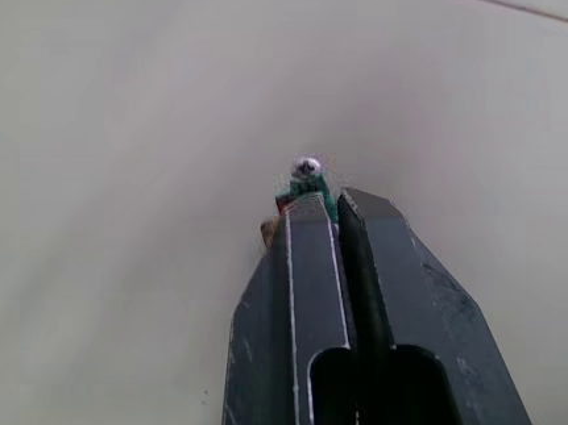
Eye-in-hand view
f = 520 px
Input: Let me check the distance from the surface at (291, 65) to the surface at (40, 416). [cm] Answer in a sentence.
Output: The Euclidean distance from the surface at (291, 65) to the surface at (40, 416) measures 10.5 centimetres.
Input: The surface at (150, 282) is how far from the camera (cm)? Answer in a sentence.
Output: The surface at (150, 282) lies at roughly 11.4 centimetres from the camera.
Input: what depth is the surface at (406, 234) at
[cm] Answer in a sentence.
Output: In this image, the depth of the surface at (406, 234) is roughly 7.4 centimetres.
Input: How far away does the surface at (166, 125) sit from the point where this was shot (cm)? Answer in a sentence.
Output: The surface at (166, 125) lies at roughly 13.5 centimetres from the camera.
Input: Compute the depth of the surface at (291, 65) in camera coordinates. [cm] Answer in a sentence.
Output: Seen from the camera, the surface at (291, 65) lies at a depth of 14.4 centimetres.
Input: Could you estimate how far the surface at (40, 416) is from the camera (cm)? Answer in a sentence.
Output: The camera depth at the surface at (40, 416) is 10.2 centimetres.
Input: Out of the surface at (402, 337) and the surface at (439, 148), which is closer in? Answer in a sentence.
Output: When the surface at (402, 337) and the surface at (439, 148) are compared by distance to the camera, the closer is the surface at (402, 337).
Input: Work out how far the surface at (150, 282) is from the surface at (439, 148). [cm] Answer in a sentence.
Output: Taking depth into account, the surface at (150, 282) and the surface at (439, 148) are 7.5 centimetres apart.
